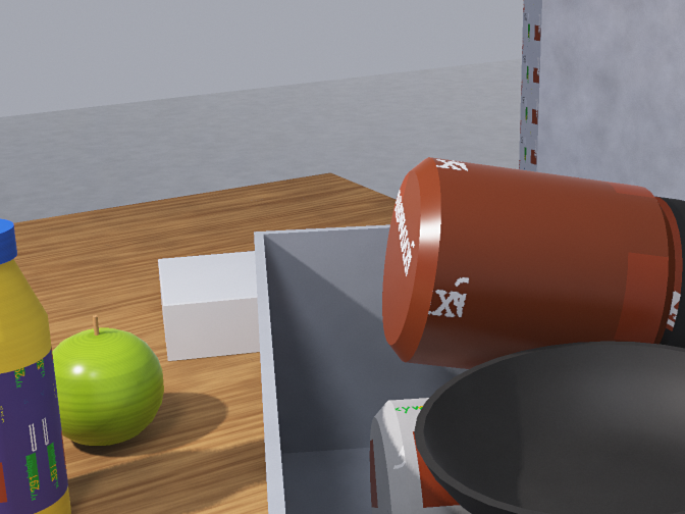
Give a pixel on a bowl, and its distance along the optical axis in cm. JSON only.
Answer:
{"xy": [610, 432], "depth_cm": 37.7}

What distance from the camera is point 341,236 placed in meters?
0.514

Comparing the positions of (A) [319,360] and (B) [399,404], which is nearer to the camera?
(B) [399,404]

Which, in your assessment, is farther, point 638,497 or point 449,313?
point 449,313

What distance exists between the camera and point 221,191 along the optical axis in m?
1.061

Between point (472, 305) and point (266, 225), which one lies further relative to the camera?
point (266, 225)

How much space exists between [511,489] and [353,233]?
19.0 cm

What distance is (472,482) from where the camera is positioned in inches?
13.69

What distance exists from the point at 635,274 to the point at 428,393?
179 millimetres

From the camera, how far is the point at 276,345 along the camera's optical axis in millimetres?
528

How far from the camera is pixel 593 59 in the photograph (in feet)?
3.799

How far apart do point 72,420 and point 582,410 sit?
0.891 feet

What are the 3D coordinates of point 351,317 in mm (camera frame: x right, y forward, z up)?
(4, 527, -30)

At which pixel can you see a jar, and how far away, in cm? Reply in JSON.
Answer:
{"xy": [537, 264], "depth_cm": 38.4}

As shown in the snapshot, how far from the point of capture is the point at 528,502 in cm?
34.5

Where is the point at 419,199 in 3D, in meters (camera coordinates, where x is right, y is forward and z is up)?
(0.028, 0.394, 0.021)

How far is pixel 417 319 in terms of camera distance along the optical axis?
0.388 metres

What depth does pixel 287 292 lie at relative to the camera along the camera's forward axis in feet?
1.707

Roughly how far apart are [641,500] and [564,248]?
9.4 centimetres
